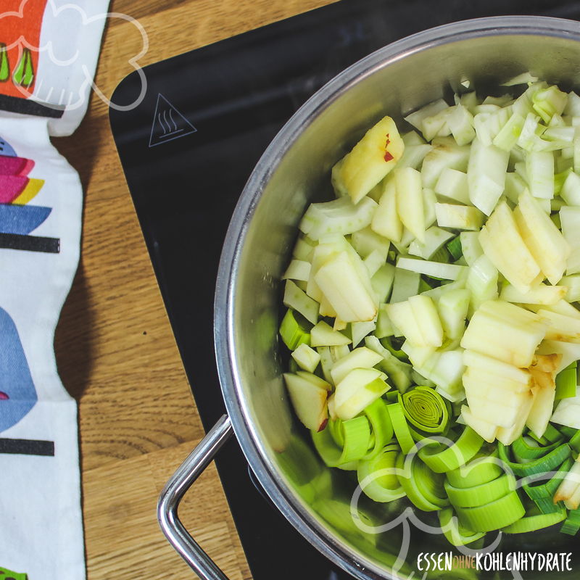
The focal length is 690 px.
- depth from camera for the green leek slice at (536, 463)
(Unit: inches) Roughly is fine.
- 12 inches.
- Please report the distance between the lens and the chopped apple piece at (542, 238). (Unit: inches) Roughly is fine.
- 12 inches.
- What is the true 3D distance from the green leek slice at (536, 463) to the chopped apple piece at (542, 238), in inches? Roughly is fine.
- 4 inches.
